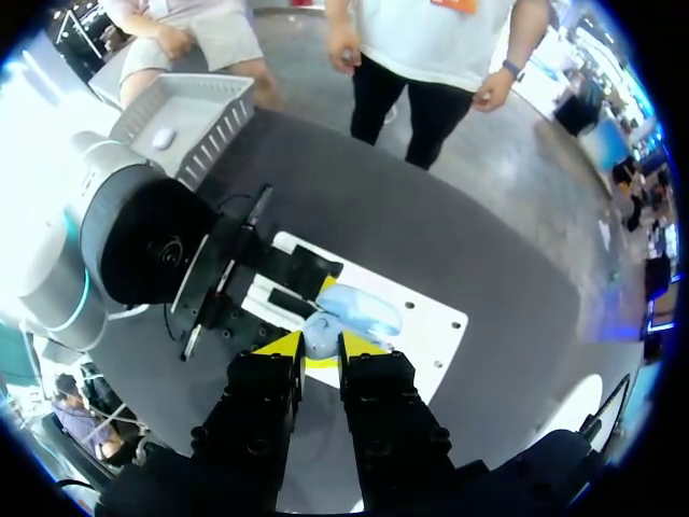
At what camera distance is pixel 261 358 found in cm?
8.3

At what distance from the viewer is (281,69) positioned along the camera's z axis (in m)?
1.317

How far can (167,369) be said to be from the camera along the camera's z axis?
0.859 feet

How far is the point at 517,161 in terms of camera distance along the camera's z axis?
1.119m

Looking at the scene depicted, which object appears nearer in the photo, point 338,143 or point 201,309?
point 201,309

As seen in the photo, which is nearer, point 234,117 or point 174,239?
point 174,239

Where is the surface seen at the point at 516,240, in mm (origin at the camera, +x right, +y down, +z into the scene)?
(319, -19, 298)

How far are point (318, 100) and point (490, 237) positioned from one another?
1.360 m

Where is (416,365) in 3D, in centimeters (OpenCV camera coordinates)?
(11.3, 15.2, 26.2)

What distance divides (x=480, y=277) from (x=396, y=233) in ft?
0.493

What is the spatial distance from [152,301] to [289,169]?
0.272 meters

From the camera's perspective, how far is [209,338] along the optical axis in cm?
27.5

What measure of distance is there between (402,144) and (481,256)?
1.052 metres

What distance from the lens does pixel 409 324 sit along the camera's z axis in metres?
0.273

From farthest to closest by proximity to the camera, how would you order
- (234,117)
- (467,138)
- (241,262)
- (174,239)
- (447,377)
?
(467,138), (234,117), (447,377), (241,262), (174,239)

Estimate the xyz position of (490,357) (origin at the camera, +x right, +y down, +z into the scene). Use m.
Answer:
(0.249, 0.165, 0.264)

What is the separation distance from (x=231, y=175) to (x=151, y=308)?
0.258 metres

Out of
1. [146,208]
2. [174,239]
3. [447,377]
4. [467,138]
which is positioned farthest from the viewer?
[467,138]

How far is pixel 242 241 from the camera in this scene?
127 mm

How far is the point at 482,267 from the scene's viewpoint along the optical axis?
291 mm

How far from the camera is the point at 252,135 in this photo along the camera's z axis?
334 mm

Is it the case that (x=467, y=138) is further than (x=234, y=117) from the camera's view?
Yes

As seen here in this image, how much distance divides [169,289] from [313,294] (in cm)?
8.7
